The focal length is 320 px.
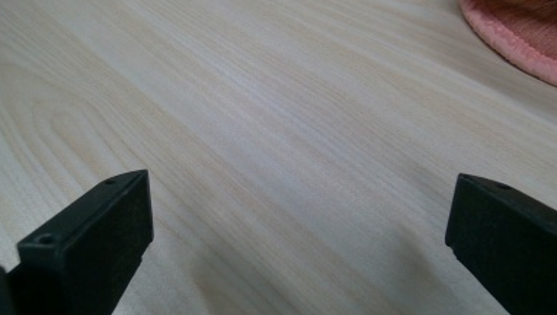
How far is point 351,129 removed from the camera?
0.435 ft

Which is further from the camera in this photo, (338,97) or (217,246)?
(338,97)

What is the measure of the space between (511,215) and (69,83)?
0.178 meters

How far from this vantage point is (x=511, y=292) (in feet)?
0.229

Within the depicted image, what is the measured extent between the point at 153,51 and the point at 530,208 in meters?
0.159

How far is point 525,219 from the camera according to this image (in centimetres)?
6.6

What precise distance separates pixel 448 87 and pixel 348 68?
0.044m

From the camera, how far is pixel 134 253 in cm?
7.6

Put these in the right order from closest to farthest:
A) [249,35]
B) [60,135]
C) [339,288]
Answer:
[339,288], [60,135], [249,35]

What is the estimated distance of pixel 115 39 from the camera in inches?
6.35

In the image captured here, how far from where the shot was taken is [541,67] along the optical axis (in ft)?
0.454

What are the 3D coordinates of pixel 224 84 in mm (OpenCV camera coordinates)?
(-25, -34, 146)

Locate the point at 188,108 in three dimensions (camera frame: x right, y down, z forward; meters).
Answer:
(-0.040, -0.022, 0.140)

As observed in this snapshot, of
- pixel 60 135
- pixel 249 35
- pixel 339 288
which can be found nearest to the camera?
pixel 339 288

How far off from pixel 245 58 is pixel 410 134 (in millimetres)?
83

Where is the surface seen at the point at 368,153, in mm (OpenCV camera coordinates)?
(36, -2, 128)

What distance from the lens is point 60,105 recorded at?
14.3 cm

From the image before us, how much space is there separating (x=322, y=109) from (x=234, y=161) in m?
0.044

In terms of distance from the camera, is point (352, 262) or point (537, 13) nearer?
point (352, 262)

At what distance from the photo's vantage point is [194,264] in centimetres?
11.0

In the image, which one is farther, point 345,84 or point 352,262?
point 345,84

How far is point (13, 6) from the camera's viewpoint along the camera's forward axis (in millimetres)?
177

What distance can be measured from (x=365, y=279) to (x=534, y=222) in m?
0.055
